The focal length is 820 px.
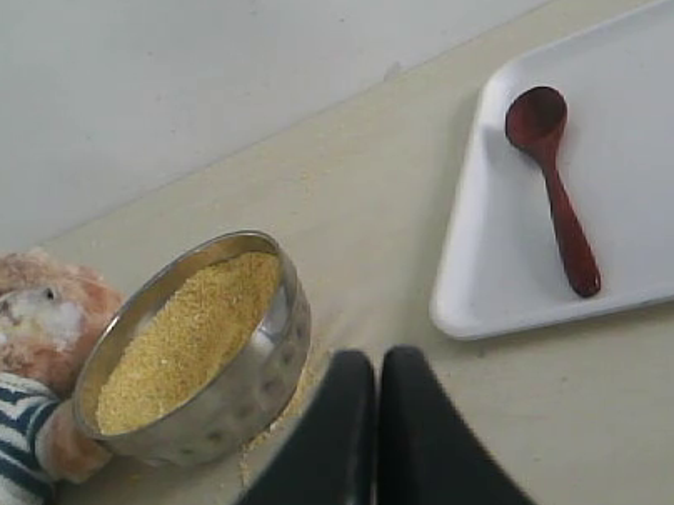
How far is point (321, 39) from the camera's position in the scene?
2.274 feet

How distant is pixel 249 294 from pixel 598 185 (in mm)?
204

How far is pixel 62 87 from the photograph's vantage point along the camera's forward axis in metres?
0.766

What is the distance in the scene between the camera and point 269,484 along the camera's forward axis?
0.083 metres

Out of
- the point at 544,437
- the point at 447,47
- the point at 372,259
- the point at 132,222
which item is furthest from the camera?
the point at 132,222

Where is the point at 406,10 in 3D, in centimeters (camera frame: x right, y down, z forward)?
(5.7, -19.9, 66.3)

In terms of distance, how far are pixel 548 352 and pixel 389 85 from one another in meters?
0.378

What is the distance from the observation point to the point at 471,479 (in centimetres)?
8.4

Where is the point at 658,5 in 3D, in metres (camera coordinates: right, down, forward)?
(0.210, -0.161, 0.520)

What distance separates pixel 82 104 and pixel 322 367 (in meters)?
0.436

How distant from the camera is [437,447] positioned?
90 mm

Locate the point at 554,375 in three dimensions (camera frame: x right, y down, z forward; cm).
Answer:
(9.7, 5.5, 36.6)

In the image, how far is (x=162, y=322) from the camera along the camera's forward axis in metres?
0.507

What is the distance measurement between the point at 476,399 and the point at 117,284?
16.65 inches

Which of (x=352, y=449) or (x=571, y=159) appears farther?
(x=571, y=159)

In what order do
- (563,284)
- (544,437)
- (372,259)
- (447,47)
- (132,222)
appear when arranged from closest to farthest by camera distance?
1. (544,437)
2. (563,284)
3. (372,259)
4. (447,47)
5. (132,222)

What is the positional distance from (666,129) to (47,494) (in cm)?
40.7

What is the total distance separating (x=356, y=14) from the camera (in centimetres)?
67.2

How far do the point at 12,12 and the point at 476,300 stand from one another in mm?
511

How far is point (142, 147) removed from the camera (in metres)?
0.807

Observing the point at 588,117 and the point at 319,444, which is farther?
the point at 588,117

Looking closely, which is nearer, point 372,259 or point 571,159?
point 571,159

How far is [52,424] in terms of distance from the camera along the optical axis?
47.4 cm
